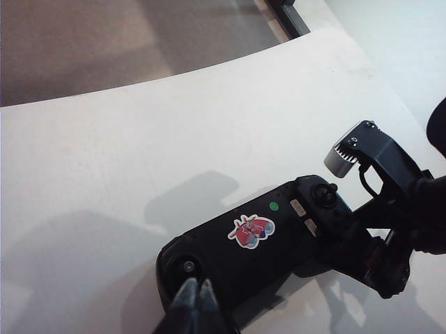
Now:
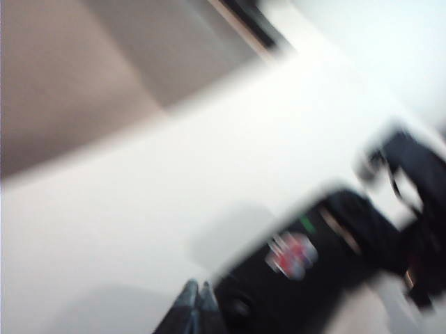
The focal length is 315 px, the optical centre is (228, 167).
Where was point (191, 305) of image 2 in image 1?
on the gripper
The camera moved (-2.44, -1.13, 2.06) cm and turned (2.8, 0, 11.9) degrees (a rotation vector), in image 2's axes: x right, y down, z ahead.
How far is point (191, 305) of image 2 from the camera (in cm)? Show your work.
Match in image 1: it moves with the camera, so can't triangulate
Depth ≈ 8.8 cm
